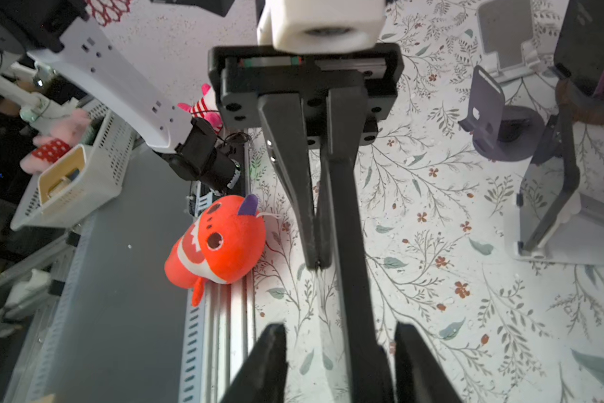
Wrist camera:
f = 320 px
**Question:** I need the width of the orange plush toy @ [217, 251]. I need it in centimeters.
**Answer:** 10.1 cm or so.

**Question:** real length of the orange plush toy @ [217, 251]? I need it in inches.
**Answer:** 6.3 in, roughly.

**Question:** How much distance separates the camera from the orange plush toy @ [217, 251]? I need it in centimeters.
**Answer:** Somewhere near 42.9 cm.

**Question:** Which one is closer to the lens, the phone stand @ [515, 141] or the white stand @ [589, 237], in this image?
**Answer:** It looks like the white stand is nearer.

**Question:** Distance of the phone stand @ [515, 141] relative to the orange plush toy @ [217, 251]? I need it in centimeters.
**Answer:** They're about 41.0 cm apart.

